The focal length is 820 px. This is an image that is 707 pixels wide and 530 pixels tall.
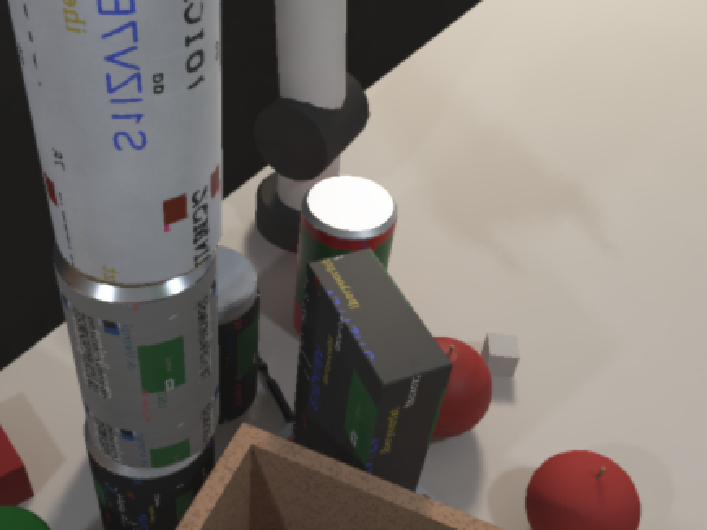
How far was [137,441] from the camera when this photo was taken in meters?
0.37

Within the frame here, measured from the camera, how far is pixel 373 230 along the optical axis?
546 mm

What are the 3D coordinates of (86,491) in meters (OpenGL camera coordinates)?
(-0.171, -0.146, -0.513)

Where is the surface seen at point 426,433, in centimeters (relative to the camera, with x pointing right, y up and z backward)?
(3.7, -8.7, -42.1)

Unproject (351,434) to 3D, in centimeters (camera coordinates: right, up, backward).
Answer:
(-0.1, -8.9, -42.6)

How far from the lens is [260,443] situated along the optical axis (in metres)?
0.41

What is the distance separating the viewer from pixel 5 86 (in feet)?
2.51

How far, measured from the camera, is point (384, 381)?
0.38m

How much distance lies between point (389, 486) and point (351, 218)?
0.673ft

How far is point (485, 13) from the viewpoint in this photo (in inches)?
42.20

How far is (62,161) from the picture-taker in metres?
0.27

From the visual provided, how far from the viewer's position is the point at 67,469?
0.52 meters

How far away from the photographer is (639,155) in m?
0.87
